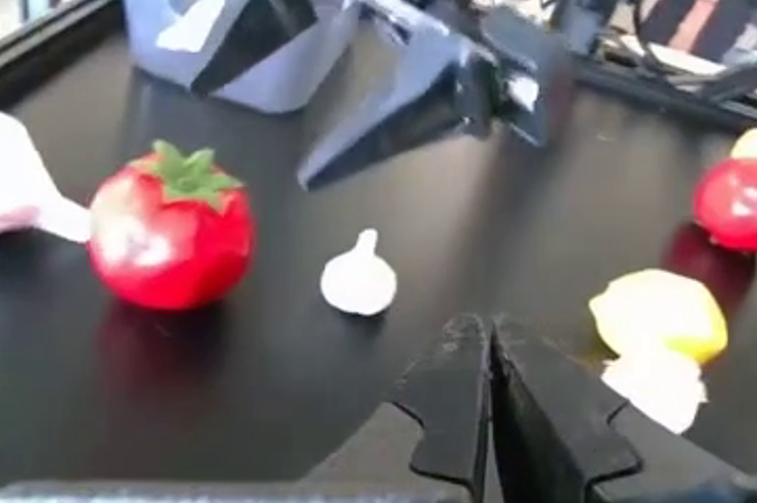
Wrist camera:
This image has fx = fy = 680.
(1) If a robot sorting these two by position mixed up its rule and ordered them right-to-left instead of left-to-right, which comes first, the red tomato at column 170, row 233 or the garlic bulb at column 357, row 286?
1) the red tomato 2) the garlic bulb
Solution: 2) the garlic bulb
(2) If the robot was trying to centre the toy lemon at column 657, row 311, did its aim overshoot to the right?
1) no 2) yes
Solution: 1) no
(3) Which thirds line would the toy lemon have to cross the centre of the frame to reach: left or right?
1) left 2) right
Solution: 1) left
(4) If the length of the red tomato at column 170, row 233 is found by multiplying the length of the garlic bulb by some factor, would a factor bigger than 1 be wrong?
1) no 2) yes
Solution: 1) no
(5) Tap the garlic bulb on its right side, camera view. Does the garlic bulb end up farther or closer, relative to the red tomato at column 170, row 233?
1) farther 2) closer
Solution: 2) closer
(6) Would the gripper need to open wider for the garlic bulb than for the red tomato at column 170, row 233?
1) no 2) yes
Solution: 1) no
